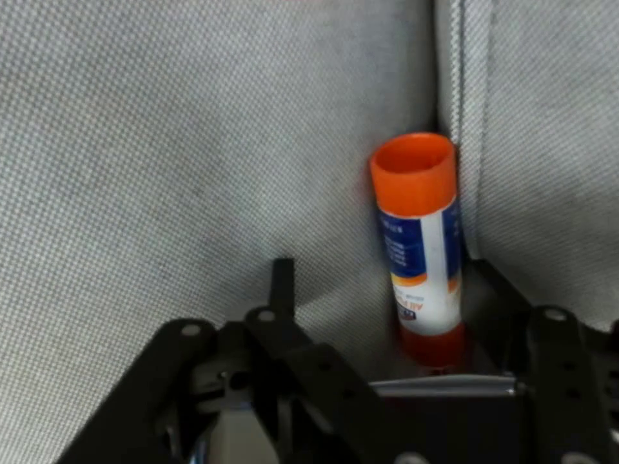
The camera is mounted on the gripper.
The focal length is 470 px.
Prompt: How wide is the glue stick @ x=420, y=245, so I know how far to open the claw?
A: 0.131 m B: 0.028 m C: 0.060 m D: 0.283 m
Response: B

Prompt: camera to the glue stick @ x=420, y=245 distance pls
A: 0.313 m B: 0.164 m C: 0.596 m D: 0.086 m
Response: B

Prompt: Can you measure the glue stick @ x=420, y=245 to the gray pillow @ x=106, y=193?
A: 0.103 m B: 0.153 m C: 0.229 m
Response: A

